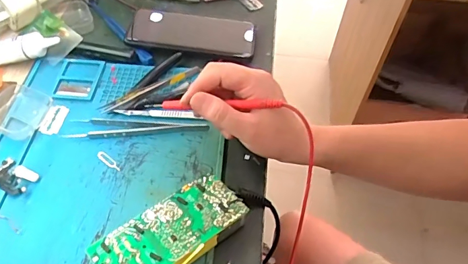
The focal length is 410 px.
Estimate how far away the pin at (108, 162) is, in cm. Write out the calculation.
Opposite edges: (97, 152), (119, 171)
True size across the line of sight ≈ 3.0 cm
Size in pixels = √((119 - 97)² + (171 - 152)²) = 29 px
Depth = focal length · true size / size in pixels = 410 · 3.0 / 29 = 42.4 cm
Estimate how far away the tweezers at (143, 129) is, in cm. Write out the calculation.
Opposite edges: (61, 135), (206, 125)
True size across the line of sight ≈ 15.9 cm
Size in pixels = √((206 - 61)² + (135 - 125)²) = 145 px
Depth = focal length · true size / size in pixels = 410 · 15.9 / 145 = 45.0 cm
